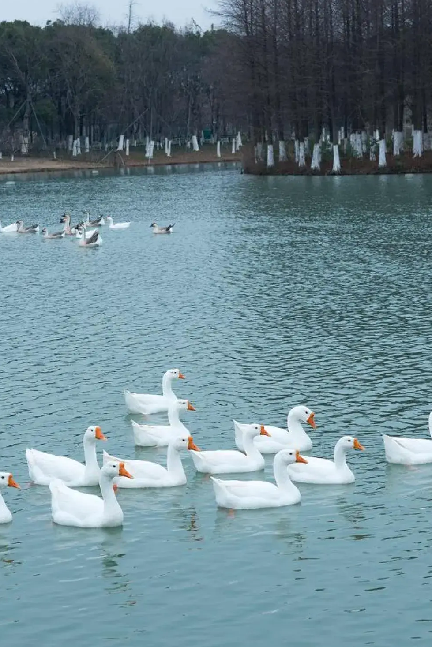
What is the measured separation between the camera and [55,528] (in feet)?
66.1

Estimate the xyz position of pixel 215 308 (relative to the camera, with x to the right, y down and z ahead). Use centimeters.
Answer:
(-3, -48, 4061)

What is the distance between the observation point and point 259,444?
23.8 metres

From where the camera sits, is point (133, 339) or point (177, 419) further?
point (133, 339)

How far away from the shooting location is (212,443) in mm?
24742

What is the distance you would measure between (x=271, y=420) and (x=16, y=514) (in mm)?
6834

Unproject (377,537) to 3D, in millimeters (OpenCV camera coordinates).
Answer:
(2384, 3167, 19393)

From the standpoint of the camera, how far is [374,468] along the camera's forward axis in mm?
22974

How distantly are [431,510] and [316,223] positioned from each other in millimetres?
44917

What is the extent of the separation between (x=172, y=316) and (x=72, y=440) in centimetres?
1447

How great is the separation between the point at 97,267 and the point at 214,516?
3363cm

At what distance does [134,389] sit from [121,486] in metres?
7.51

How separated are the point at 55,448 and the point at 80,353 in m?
9.29

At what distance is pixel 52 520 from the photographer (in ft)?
67.1

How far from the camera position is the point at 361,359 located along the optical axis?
31.7 metres

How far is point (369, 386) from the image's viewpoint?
2887 cm

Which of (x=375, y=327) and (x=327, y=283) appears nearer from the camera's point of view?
(x=375, y=327)

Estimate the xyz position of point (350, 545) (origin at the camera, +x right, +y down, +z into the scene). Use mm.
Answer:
(1957, 3230, 19099)

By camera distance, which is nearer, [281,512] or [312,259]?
[281,512]

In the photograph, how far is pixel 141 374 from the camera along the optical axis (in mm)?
30847

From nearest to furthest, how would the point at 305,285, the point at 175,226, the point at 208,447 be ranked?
the point at 208,447, the point at 305,285, the point at 175,226

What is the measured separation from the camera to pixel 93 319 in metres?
39.0

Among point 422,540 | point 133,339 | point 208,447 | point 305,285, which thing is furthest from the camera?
point 305,285
